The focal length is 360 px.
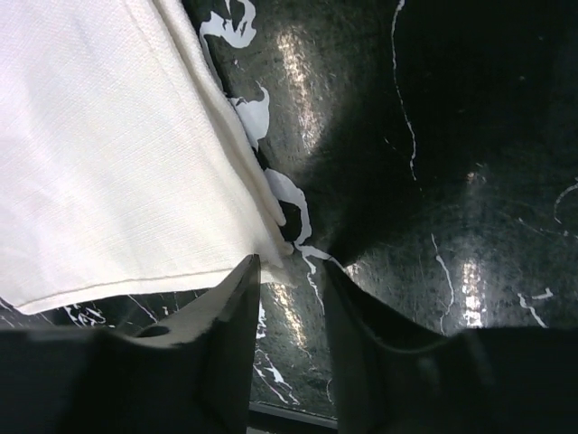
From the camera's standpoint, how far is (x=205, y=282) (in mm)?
177

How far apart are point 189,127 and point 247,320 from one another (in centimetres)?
7.4

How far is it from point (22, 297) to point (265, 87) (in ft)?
0.837

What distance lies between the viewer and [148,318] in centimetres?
24.2

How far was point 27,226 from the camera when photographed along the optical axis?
0.212 meters

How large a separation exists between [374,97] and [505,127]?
3.7 cm

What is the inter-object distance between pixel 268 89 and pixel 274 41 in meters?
0.015

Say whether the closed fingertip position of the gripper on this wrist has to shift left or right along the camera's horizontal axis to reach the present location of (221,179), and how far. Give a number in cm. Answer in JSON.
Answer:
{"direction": "left", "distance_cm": 2.5}

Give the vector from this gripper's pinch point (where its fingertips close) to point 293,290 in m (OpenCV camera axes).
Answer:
(0.002, 0.014, 0.020)

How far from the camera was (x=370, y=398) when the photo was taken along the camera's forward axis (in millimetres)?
58

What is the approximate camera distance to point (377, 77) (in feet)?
0.332

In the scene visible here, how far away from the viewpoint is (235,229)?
14.7 cm

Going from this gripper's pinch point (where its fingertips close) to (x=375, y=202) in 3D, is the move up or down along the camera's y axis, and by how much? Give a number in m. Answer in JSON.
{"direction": "up", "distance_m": 0.026}

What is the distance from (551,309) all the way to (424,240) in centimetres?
5.1

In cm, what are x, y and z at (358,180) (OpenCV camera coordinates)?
(2.3, -1.4, 12.3)

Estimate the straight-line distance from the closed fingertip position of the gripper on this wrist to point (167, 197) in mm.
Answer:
62

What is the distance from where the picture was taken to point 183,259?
175mm

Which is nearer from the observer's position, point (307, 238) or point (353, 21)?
point (353, 21)

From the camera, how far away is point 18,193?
0.646 feet

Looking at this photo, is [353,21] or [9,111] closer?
[353,21]

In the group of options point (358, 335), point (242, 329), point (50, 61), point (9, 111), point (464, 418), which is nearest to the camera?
point (464, 418)

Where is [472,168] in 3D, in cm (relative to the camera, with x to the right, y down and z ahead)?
(5.5, -1.6, 10.7)

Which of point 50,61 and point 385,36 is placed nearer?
point 385,36

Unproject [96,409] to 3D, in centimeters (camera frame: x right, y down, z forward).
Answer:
(-1.8, 1.7, 3.1)

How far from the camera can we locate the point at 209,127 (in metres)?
0.125

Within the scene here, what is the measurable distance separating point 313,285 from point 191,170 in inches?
2.89

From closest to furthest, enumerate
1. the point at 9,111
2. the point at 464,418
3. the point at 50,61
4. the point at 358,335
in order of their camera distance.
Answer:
the point at 464,418 → the point at 358,335 → the point at 50,61 → the point at 9,111
